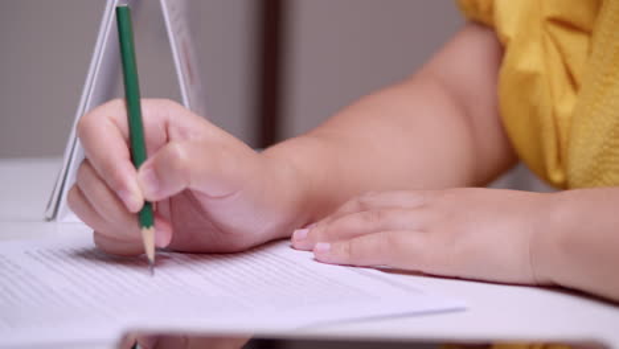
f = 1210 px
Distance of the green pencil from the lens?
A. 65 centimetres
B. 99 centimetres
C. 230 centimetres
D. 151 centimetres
A. 65 centimetres
